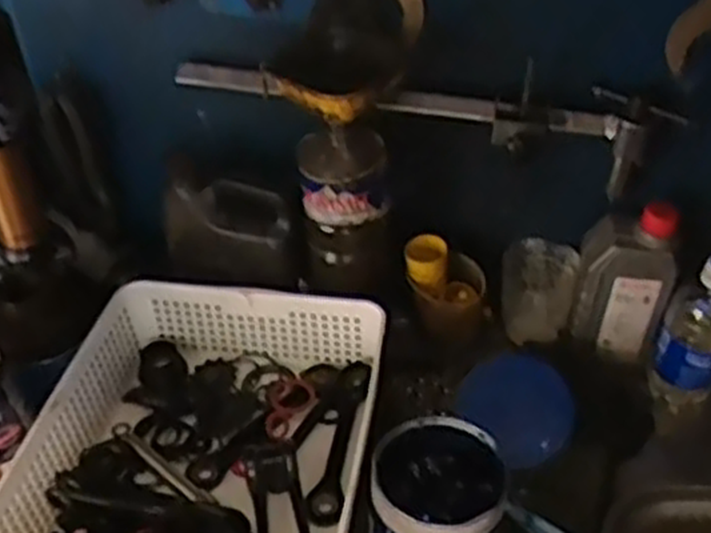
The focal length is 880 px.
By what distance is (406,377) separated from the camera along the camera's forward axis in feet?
2.689

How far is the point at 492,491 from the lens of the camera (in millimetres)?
684

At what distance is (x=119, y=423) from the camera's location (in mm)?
786

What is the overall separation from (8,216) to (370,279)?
0.329m

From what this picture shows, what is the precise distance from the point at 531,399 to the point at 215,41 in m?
0.413

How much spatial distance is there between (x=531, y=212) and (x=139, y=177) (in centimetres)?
37.1

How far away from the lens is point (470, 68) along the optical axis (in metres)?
0.782

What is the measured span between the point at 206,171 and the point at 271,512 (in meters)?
0.297

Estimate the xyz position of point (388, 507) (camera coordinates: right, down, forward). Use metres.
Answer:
(0.024, 0.171, 0.629)

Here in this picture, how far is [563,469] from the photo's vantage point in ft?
2.494

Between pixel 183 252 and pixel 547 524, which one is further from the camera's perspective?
pixel 183 252

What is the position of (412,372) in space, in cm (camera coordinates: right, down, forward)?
(5.3, 9.8, 81.9)

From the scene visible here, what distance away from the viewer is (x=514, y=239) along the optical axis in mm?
838

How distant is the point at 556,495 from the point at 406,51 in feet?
1.266

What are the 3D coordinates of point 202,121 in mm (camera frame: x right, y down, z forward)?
(-137, -129, 796)

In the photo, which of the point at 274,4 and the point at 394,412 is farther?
the point at 394,412

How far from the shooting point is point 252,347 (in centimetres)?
81.6

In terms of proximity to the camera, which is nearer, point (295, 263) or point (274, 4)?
point (274, 4)

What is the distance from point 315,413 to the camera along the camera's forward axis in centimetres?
77.2

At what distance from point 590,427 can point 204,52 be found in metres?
0.467

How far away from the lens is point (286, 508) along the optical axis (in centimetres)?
69.3
